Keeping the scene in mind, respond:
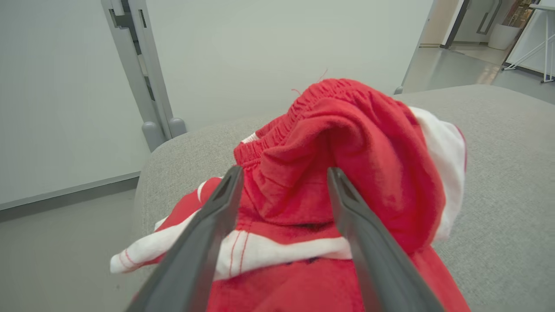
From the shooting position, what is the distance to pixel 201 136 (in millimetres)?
345

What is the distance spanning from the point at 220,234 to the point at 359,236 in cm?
5.0

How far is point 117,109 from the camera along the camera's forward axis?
1.752ft

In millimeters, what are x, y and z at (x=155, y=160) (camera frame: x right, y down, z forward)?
(-185, 9, 322)

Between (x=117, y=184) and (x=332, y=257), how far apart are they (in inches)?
32.11

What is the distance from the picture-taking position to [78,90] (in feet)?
1.563

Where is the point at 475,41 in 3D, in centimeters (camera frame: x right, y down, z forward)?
(325.1, -186.6, 333.5)

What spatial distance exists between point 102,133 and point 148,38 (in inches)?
10.91

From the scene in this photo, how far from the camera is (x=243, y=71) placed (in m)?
0.616

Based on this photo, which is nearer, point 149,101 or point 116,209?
point 149,101

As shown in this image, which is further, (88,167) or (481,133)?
(88,167)

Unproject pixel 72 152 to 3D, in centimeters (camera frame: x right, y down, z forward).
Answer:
(-54.0, -0.5, 54.2)

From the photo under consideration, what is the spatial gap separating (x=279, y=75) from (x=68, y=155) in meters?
0.629

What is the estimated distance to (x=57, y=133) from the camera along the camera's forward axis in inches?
19.83

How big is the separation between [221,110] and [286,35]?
0.292 metres

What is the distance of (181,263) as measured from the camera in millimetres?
61

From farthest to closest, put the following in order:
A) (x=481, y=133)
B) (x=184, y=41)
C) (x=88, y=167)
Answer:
(x=88, y=167) > (x=184, y=41) > (x=481, y=133)

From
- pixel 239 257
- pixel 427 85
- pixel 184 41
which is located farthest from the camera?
pixel 427 85

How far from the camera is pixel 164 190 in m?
0.262

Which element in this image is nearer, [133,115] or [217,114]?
[133,115]

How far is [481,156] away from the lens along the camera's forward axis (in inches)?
12.47

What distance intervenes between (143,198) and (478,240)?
14.99 inches

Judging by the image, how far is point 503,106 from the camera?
0.487 m
